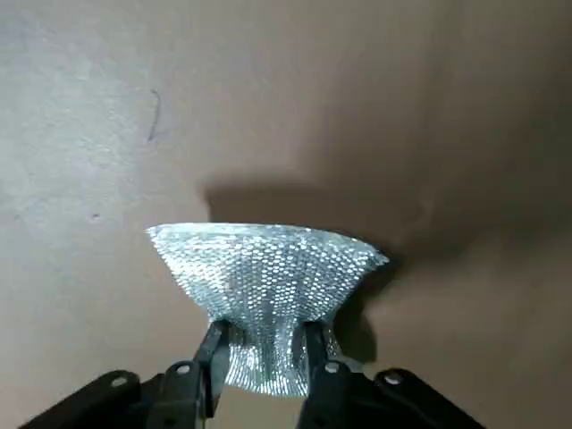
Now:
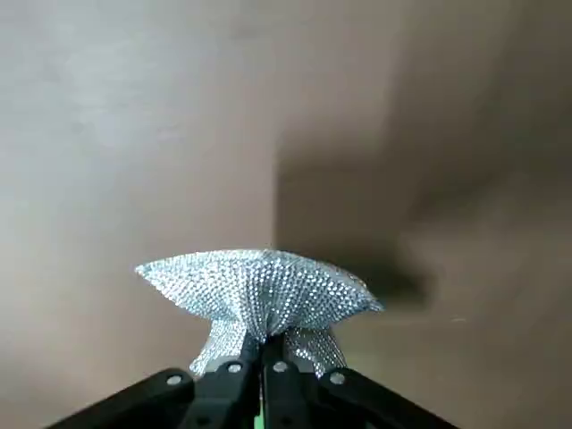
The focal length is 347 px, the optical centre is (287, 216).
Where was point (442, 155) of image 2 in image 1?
[343, 232]
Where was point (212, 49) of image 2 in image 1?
[121, 147]
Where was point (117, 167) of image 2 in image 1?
[47, 249]
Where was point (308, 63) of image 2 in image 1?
[207, 157]
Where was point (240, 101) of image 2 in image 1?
[153, 190]
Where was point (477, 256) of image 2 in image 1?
[400, 323]
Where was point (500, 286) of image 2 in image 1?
[429, 350]
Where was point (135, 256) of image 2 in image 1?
[73, 333]
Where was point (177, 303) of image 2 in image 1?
moved
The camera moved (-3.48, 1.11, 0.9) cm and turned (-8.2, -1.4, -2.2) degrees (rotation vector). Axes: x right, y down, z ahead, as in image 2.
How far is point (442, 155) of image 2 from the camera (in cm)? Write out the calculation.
In image 1: (343, 232)
Lens distortion: small
Without the rotation = (343, 232) rotated by (8.2, 1.4, 2.2) degrees = (352, 185)
Shift in x = 352 - 442 = -90 px
Pixels from centre = 352 - 287 = 65 px
Depth = (focal length * move right - pixels from centre * move ahead) / shift = (347 * (-3.48) - 65 * 0.9) / (-90) = (-1207.56 - 58.5) / (-90) = -1266.06 / (-90) = 14.1 cm
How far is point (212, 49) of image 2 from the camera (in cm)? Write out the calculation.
In image 1: (121, 147)
Lens distortion: small
Without the rotation = (121, 147) rotated by (8.2, 1.4, 2.2) degrees = (129, 88)
Shift in x = 129 - 212 = -83 px
Pixels from centre = 129 - 287 = -158 px
Depth = (focal length * move right - pixels from centre * move ahead) / shift = (347 * (-3.48) - (-158) * 0.9) / (-83) = (-1207.56 - (-142.2)) / (-83) = -1065.36 / (-83) = 12.8 cm
